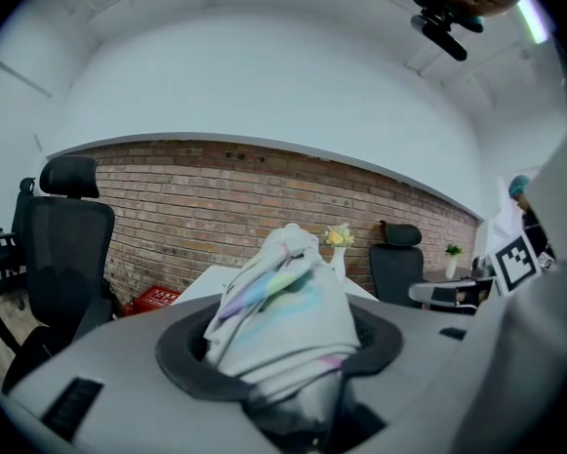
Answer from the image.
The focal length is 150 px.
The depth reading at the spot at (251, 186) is 0.79 metres.
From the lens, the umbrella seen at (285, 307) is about 0.07 metres away.
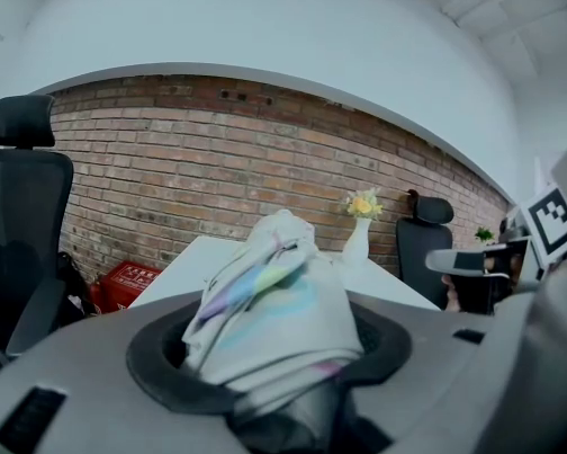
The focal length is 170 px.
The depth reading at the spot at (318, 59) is 0.48 metres.
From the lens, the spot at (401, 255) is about 0.70 metres away.
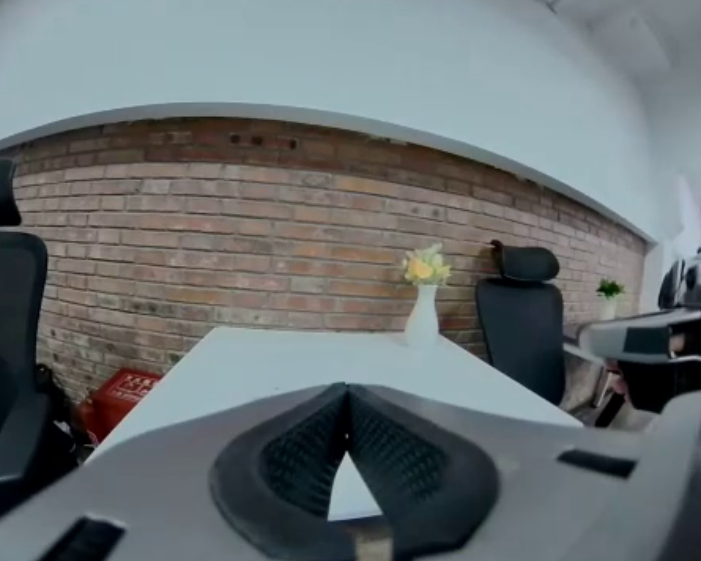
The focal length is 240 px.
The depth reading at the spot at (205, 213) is 0.69 metres.
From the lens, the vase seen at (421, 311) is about 0.72 metres away.
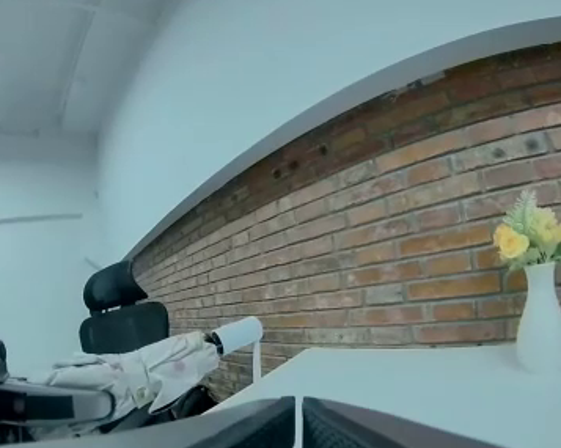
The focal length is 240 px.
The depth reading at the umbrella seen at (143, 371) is 0.19 metres.
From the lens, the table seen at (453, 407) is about 0.26 metres away.
